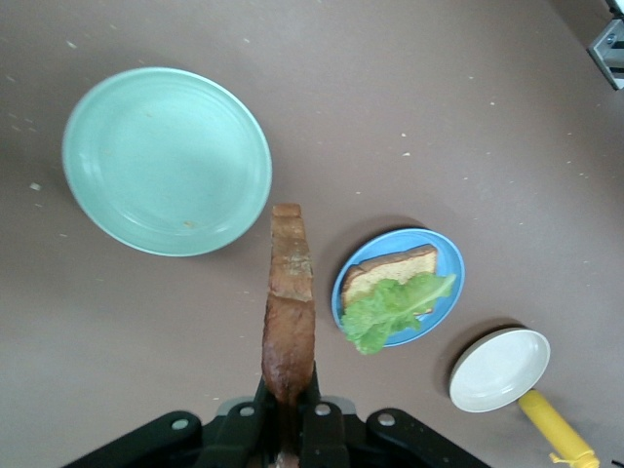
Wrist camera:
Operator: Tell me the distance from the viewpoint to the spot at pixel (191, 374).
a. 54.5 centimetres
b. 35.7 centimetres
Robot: a
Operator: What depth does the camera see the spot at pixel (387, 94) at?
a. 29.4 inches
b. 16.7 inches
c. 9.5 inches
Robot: b
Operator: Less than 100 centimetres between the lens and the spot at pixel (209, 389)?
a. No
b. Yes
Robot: b
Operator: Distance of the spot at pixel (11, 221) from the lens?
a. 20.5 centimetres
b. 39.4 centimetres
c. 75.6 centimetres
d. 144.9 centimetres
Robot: b
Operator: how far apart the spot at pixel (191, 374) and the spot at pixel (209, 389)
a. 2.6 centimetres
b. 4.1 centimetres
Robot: b
